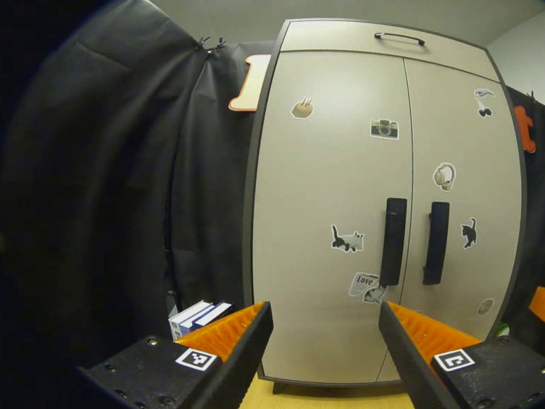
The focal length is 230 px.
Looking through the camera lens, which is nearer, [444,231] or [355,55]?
[444,231]

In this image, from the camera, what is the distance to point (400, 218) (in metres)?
0.29

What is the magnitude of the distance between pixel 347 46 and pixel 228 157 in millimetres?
533

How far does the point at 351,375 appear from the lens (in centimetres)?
31.7

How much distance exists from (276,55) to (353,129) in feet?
0.81

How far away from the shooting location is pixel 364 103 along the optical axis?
1.060 ft

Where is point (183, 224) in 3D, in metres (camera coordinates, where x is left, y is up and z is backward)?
(0.305, -0.073, -0.717)

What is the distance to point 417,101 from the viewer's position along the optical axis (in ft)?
0.98

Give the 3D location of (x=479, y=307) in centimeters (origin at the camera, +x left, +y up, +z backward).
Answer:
(-38.5, -23.9, -25.3)

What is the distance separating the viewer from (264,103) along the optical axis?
361 millimetres

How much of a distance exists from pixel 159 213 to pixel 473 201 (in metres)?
0.81

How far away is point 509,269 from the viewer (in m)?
0.23

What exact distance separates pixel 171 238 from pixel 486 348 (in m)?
0.80

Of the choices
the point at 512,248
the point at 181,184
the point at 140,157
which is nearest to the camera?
the point at 512,248

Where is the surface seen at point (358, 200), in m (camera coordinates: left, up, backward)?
(-0.129, 0.006, -0.323)

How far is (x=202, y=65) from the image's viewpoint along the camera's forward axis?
28.32 inches

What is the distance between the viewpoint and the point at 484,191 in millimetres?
264

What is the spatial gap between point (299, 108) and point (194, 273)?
68.0 cm

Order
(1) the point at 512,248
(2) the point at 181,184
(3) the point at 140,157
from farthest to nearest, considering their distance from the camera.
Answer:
(2) the point at 181,184 → (3) the point at 140,157 → (1) the point at 512,248

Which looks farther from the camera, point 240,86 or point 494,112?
point 240,86

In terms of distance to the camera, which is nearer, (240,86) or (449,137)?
(449,137)

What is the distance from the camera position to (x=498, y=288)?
0.24 meters

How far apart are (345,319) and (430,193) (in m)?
0.28
